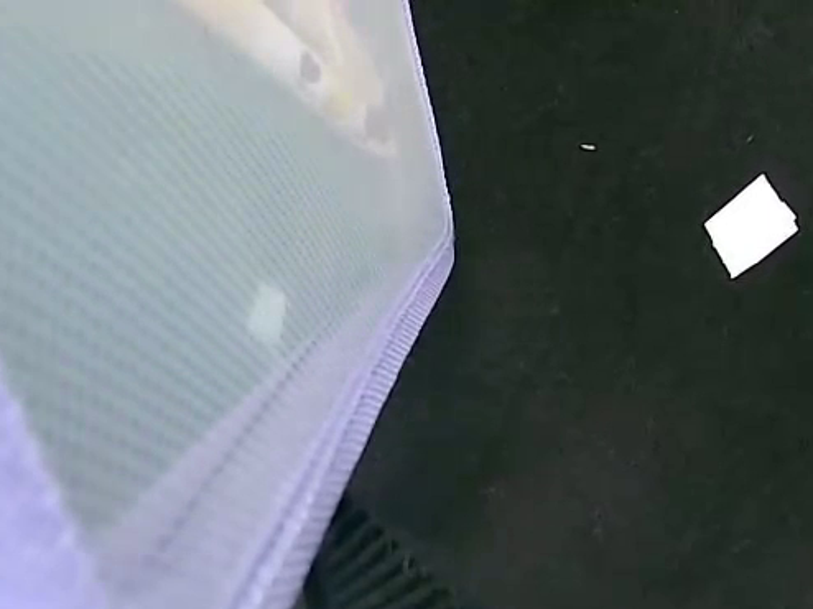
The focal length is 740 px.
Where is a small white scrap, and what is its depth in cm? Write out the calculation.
Location: (751, 227)
Edges: (729, 203), (769, 253)
Apparent span = sqrt((769 - 729)**2 + (253 - 203)**2) = 64 px
Physical span ~ 2.1 cm
Distance from the camera = focal length * physical span / apparent span = 740 * 2.1 / 64 = 24.3 cm
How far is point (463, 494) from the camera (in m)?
0.262
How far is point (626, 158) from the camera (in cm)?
23.1
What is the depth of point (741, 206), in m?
0.235
